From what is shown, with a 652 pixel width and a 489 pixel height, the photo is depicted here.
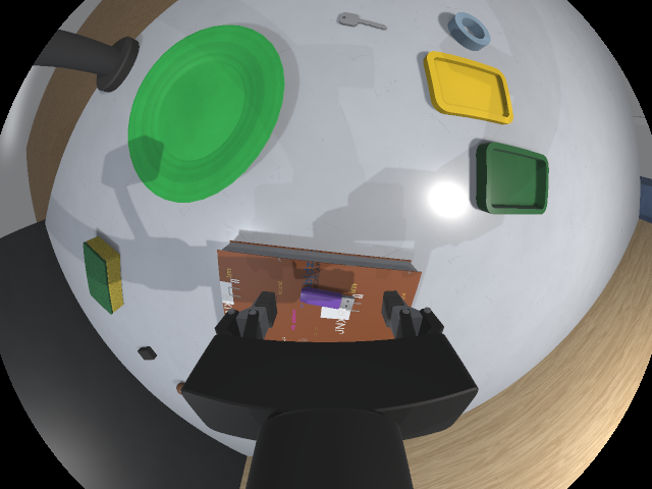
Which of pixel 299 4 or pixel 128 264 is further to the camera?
pixel 128 264

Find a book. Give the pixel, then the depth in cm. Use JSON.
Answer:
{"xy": [317, 272], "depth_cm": 18.4}

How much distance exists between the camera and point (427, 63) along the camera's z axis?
13.9cm

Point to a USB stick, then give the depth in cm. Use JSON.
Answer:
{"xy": [326, 299], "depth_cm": 18.1}

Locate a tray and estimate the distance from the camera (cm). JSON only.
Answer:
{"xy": [510, 180], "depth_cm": 17.7}

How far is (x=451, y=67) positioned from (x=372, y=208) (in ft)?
0.600

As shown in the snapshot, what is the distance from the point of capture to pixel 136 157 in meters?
0.159

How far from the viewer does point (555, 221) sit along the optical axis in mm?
191

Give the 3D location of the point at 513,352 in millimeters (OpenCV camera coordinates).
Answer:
(383, 221, 275)

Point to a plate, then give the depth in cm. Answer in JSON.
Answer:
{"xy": [205, 112], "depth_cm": 16.1}

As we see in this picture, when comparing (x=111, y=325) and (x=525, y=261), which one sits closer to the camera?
(x=525, y=261)

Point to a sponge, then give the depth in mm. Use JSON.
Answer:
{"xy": [103, 273], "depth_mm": 187}

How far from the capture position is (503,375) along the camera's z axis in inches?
11.83

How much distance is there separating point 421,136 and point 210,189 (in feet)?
0.670

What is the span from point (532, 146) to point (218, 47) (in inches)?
15.10

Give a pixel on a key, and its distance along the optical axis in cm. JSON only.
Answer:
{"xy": [356, 19], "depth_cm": 12.8}

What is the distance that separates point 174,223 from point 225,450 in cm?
76.3

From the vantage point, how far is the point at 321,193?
0.629 feet

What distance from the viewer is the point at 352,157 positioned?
181mm

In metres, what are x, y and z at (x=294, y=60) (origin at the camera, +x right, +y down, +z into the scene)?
(-0.030, -0.175, 0.150)

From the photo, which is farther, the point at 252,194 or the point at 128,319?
the point at 128,319

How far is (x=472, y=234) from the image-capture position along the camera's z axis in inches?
7.93

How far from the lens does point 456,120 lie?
164 mm
